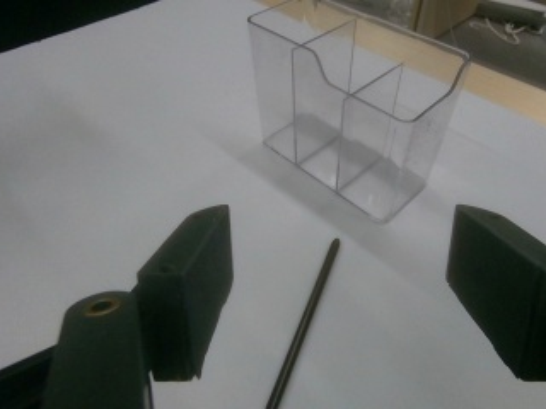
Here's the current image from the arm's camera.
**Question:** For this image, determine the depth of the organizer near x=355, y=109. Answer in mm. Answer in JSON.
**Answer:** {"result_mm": 203}

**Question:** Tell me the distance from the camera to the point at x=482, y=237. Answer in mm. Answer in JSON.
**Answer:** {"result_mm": 80}

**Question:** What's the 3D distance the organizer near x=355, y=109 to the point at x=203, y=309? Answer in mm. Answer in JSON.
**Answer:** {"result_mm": 156}

